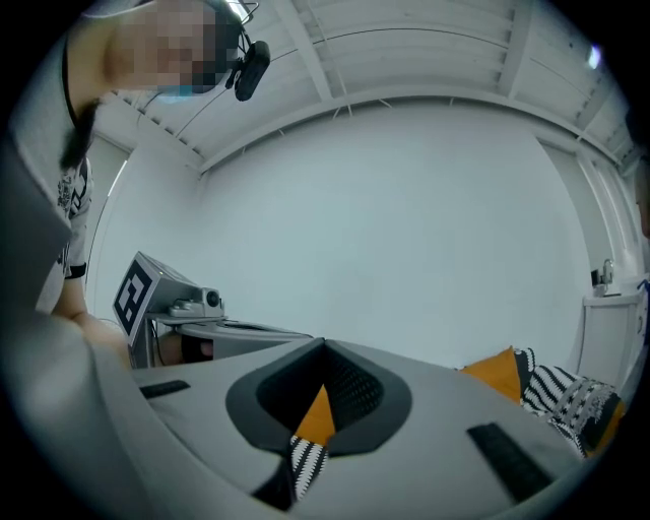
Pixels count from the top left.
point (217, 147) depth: 153.2 centimetres
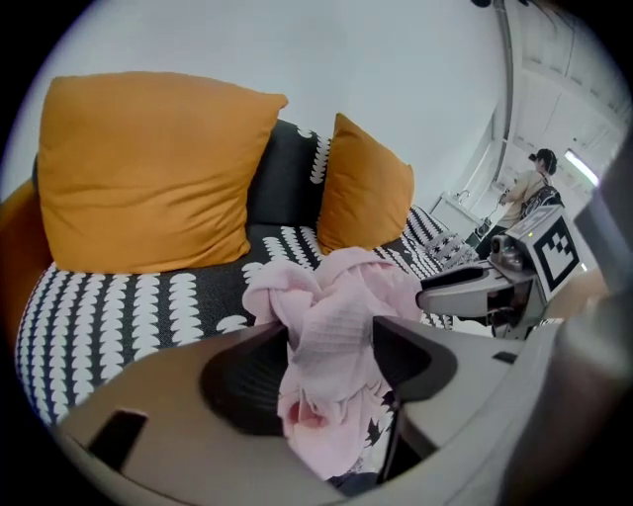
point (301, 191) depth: 43.8 centimetres
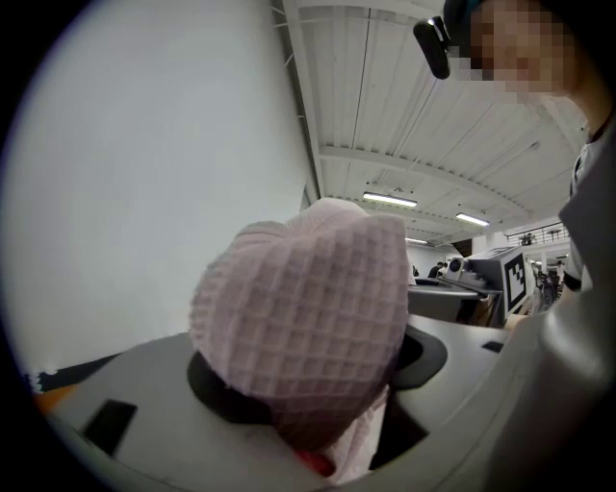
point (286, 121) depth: 131.7 centimetres
